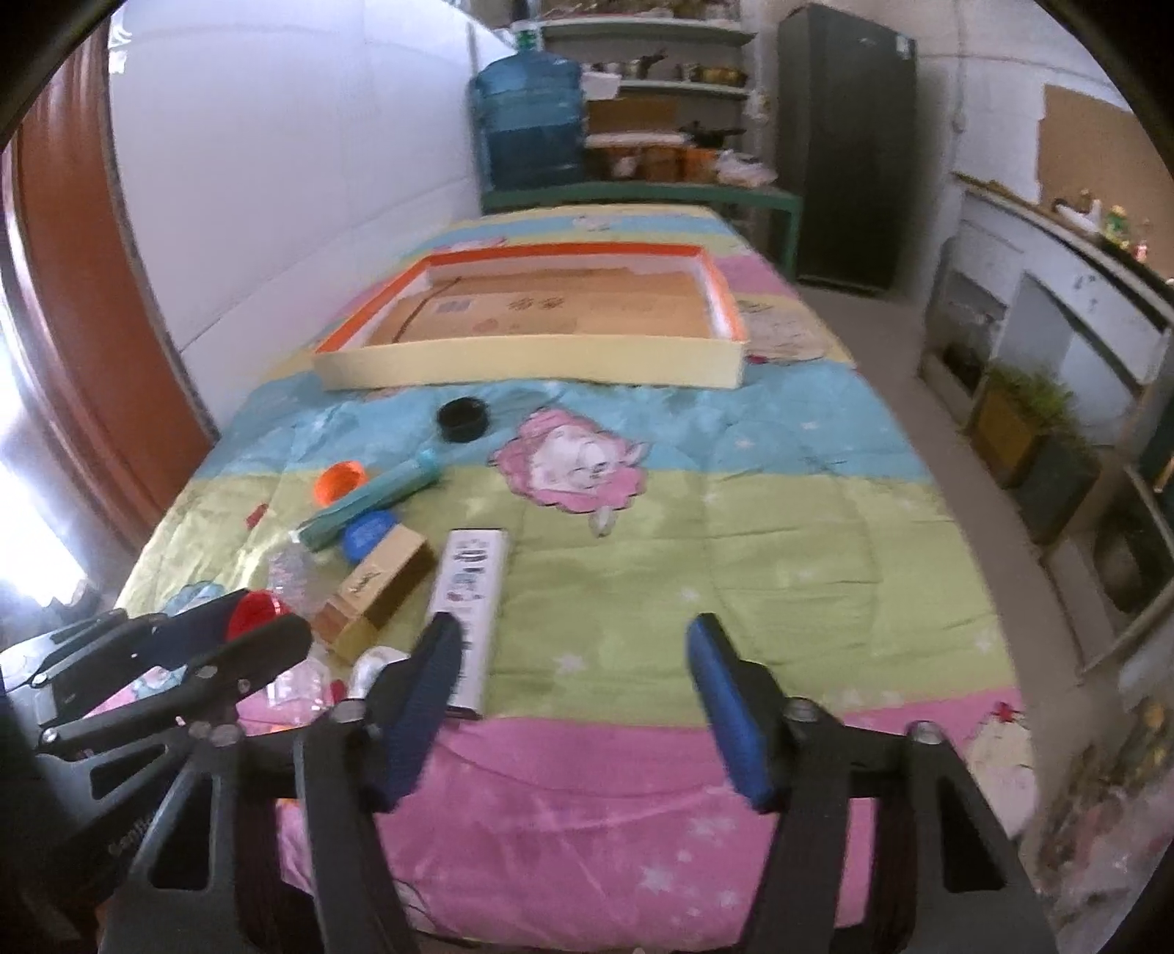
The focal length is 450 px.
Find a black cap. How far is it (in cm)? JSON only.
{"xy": [462, 419], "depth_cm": 24.5}
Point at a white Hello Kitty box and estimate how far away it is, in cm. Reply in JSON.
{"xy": [613, 312], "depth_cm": 33.7}
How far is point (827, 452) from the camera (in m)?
0.225
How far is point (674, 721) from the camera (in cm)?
13.8
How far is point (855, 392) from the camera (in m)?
0.264
